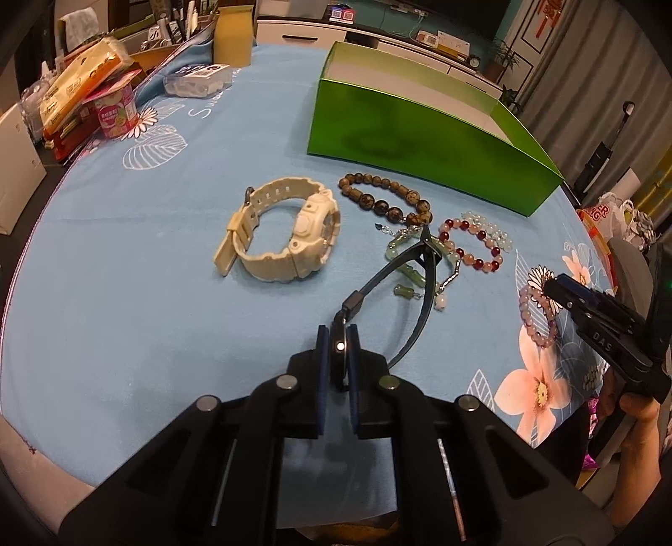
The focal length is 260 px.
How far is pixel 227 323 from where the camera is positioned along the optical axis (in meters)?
0.129

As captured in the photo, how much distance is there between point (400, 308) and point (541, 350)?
0.146 metres

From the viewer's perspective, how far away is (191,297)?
0.430 feet

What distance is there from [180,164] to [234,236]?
0.377 feet

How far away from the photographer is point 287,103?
0.857 ft

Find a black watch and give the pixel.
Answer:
(414, 269)

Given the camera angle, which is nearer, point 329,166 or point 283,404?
point 283,404

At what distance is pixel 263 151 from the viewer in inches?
8.07

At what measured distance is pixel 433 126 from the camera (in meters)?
0.177

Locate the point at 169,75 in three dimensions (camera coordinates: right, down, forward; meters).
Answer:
(-0.226, -0.259, 0.222)

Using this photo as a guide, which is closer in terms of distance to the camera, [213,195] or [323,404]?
[323,404]

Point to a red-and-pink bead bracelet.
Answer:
(475,246)

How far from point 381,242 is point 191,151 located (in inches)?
7.29

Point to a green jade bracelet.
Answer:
[393,252]

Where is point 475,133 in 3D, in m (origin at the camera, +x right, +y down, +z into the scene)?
(0.118, -0.112, 0.175)

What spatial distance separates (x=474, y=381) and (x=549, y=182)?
22.8cm

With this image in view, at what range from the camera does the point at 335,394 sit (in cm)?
12.3

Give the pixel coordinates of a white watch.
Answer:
(286, 235)

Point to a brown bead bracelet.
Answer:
(387, 198)

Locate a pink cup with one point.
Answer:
[116,111]

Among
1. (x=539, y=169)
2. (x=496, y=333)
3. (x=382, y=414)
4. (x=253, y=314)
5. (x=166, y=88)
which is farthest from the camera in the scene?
(x=166, y=88)

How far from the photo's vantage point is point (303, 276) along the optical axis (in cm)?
14.6

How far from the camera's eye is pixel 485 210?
0.763 ft
